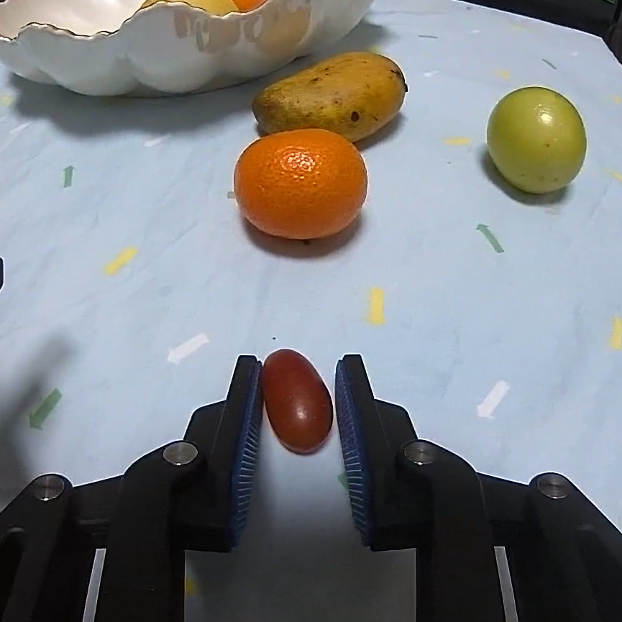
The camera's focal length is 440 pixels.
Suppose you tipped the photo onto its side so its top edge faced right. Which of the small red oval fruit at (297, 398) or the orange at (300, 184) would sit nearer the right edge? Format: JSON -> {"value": "the orange"}
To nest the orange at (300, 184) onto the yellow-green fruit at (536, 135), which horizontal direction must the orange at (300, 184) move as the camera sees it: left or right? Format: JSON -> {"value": "right"}
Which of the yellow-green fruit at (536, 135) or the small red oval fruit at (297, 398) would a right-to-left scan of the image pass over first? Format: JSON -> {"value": "the yellow-green fruit"}
